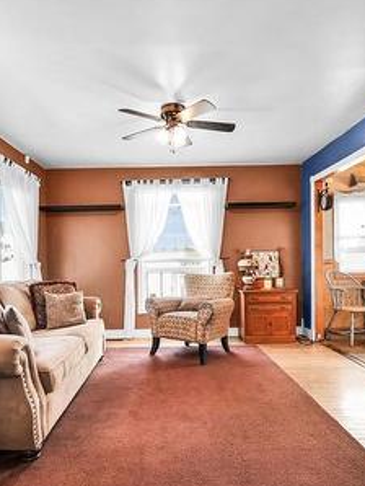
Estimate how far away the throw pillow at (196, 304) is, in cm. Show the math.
Endpoints: (179, 305), (211, 305)
True size ≈ 37.9 cm
Size in the image = 211 - 179 = 32 px
Focal length ≈ 360 px
Depth = focal length * true size / size in the image = 360 * 37.9 / 32 = 426.4 cm
